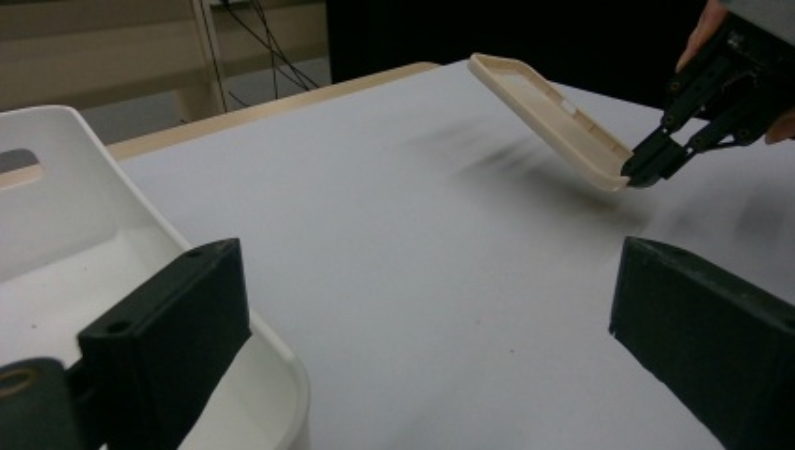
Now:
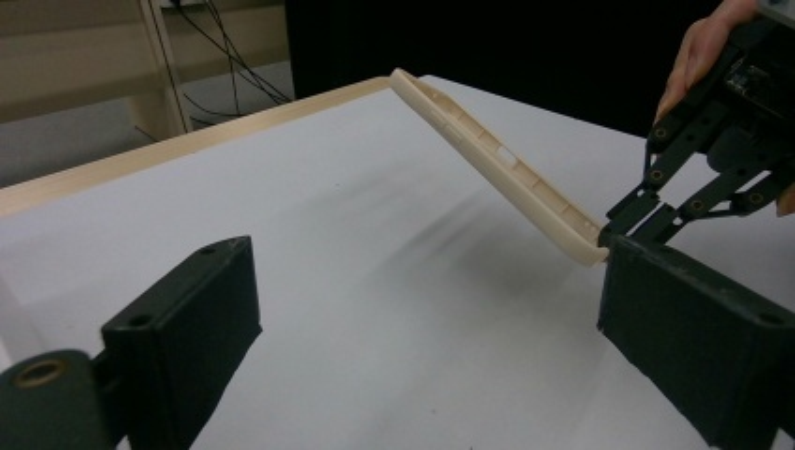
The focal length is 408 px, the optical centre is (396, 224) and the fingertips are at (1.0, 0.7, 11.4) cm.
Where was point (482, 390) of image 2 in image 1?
[523, 308]
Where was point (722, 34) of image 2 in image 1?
out of view
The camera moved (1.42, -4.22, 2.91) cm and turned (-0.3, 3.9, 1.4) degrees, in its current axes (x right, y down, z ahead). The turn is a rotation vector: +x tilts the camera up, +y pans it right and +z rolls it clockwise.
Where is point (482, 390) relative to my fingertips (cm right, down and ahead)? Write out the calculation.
Match in image 1: (523, 308)
Lens distortion: small
Without the rotation = (523, 308) rotated by (0.3, -3.9, -1.4) degrees = (495, 302)
Shift in y = 302 - 390 = -88 px
Pixels from centre = 302 - 224 = 78 px
Depth = (focal length * move down - pixels from centre * move ahead) / shift = (408 * (-4.22) - 78 * 2.91) / (-88) = (-1721.76 - 226.98) / (-88) = -1948.74 / (-88) = 22.1 cm
Right of the camera = (x - centre x) * depth / focal length = (482 - 396) * 22.1 / 408 = 4.7 cm
Down from the camera = (y - centre y) * depth / focal length = (390 - 224) * 22.1 / 408 = 9.0 cm
From the fingertips = (right, down, depth) - fingertips = (4.7, 9.0, 22.1) - (1.0, 0.7, 11.4) = (3.7, 8.3, 10.7) cm
Would the fingertips close on that exact spot? no
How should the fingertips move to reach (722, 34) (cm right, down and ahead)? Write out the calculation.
Match in image 1: out of view, so can't triangulate
Depth: about 19.3 cm
Right of the camera: about 15.6 cm
Down from the camera: about -9.1 cm
From the fingertips = (right, down, depth) - fingertips = (15.6, -9.1, 19.3) - (1.0, 0.7, 11.4) = (14.6, -9.8, 7.9) cm
Would the fingertips close on that exact spot? no
